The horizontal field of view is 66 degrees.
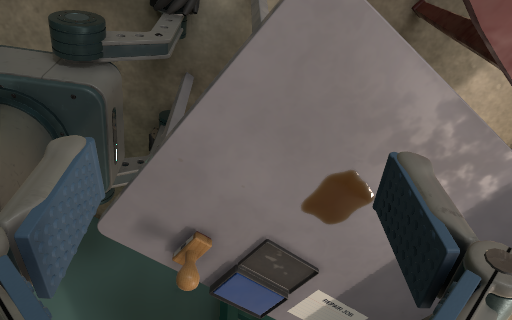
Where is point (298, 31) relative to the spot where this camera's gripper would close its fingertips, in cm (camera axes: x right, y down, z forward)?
(4.8, -13.7, 26.9)

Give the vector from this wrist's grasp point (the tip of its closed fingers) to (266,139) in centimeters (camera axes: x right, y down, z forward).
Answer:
(1.7, -2.9, 34.4)

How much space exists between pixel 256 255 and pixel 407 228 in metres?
0.49

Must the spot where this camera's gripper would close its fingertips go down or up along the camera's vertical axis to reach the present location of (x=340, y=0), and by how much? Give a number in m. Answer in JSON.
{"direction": "up", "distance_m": 0.162}

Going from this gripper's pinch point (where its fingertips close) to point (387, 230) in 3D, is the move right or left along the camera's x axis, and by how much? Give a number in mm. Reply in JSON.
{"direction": "right", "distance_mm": 48}

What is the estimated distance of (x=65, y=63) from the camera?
68.5 centimetres

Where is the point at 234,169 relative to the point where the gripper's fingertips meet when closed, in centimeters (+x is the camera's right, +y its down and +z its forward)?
(-2.3, 0.8, 36.9)

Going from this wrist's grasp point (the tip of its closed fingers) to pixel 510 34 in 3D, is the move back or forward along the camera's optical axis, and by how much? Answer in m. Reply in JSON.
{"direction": "forward", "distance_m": 0.197}

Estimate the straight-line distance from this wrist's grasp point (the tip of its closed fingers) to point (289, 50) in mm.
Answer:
308

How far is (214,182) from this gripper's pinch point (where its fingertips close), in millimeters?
384

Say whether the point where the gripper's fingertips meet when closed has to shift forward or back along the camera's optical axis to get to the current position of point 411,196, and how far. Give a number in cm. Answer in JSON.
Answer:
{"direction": "back", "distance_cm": 2.1}

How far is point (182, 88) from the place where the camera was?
0.95m

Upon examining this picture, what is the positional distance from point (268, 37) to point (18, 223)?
0.35m

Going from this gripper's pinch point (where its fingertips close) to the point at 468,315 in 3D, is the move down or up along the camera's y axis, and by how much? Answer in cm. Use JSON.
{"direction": "down", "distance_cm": 2.8}

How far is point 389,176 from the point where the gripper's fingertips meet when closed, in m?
0.05

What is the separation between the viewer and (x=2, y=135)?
0.57 metres

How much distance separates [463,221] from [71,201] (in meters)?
0.11

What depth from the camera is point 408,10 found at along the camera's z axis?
959mm

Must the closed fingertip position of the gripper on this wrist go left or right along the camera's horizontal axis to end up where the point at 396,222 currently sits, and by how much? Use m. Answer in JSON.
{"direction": "right", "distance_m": 0.049}

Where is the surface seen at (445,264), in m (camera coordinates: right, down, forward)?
(0.048, 0.026, 0.099)
